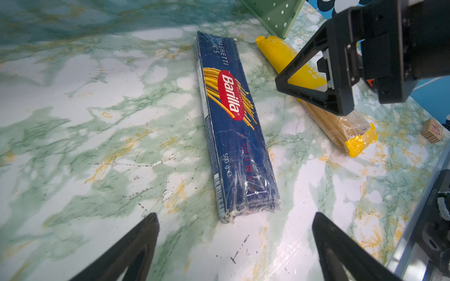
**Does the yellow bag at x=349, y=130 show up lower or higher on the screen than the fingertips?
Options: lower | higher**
higher

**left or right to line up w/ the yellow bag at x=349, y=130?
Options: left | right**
right

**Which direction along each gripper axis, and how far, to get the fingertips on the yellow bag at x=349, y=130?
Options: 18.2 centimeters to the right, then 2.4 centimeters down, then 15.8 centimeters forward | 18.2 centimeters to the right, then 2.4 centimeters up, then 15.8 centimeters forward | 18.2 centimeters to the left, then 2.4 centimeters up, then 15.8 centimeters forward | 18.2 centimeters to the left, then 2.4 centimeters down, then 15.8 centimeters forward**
18.2 centimeters to the right, then 2.4 centimeters down, then 15.8 centimeters forward

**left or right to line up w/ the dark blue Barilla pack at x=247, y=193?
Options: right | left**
right

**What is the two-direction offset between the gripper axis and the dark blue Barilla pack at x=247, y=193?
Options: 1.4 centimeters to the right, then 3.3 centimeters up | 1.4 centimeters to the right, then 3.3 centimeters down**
1.4 centimeters to the right, then 3.3 centimeters down

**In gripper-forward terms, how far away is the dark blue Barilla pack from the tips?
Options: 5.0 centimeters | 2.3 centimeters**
5.0 centimeters

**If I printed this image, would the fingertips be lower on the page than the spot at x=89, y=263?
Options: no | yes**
no

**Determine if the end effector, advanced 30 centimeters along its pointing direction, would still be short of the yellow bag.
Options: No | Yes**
No

